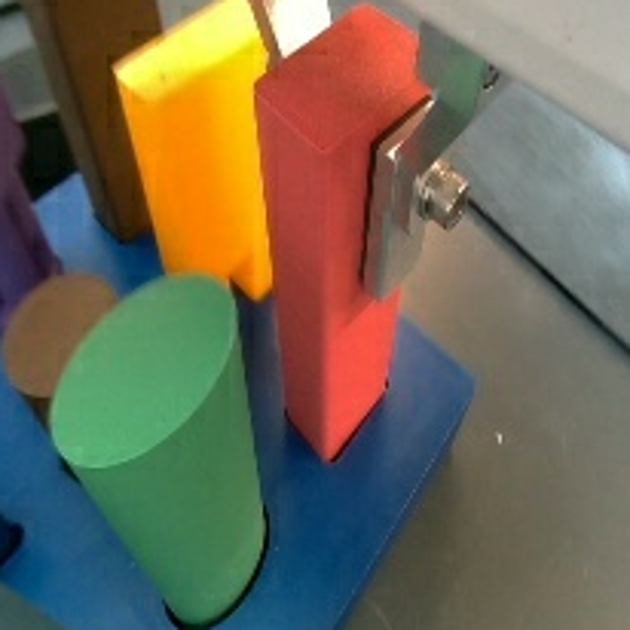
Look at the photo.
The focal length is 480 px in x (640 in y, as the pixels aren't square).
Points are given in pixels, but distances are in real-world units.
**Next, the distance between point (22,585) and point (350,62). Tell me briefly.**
About 17.9 cm apart.

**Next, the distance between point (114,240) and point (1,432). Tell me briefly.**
About 9.1 cm apart.

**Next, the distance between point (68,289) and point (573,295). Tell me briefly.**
About 28.7 cm apart.

